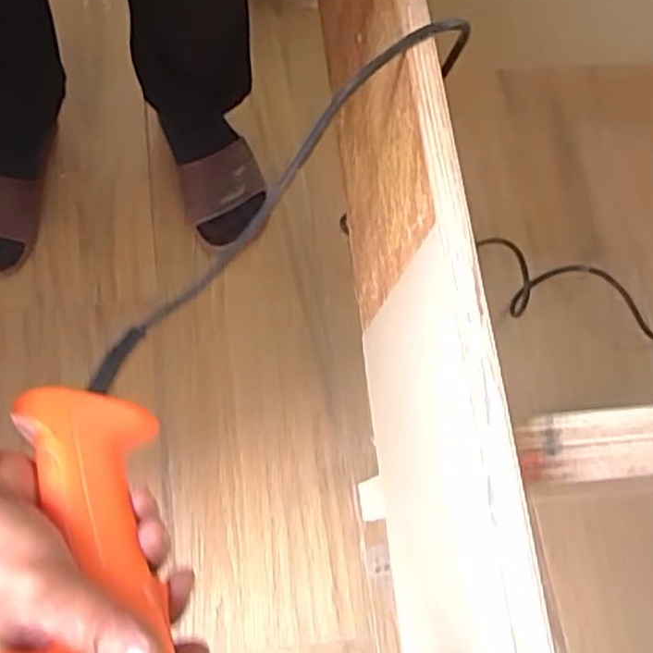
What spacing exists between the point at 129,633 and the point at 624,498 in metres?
0.693

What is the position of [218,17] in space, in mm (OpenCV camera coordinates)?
(-113, -320, 712)

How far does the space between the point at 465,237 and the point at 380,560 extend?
46.8 cm

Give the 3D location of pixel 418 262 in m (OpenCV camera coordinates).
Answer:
(0.055, -0.040, 0.441)

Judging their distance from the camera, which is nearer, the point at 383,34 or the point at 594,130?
the point at 383,34

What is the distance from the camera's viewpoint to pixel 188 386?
784 millimetres

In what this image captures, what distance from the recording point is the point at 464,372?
383 millimetres

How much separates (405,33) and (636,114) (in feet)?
2.228

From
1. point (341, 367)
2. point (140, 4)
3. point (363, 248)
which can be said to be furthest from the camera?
point (341, 367)

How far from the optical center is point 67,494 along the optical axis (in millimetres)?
315

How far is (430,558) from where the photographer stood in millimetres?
443

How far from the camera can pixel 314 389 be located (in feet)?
2.679

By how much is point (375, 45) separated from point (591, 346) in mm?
549

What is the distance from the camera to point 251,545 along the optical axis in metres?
0.742

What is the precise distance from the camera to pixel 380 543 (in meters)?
0.765

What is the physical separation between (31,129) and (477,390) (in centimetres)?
56.4

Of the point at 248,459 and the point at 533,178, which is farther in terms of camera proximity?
the point at 533,178

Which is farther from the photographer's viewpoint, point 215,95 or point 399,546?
point 215,95

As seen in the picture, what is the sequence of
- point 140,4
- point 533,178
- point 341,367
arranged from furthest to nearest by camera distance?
point 533,178
point 341,367
point 140,4

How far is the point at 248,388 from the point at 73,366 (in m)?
0.203

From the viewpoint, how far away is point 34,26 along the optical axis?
2.270 ft

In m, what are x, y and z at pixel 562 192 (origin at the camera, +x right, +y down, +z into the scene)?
(0.300, -0.173, 0.939)

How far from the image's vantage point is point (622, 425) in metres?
0.434
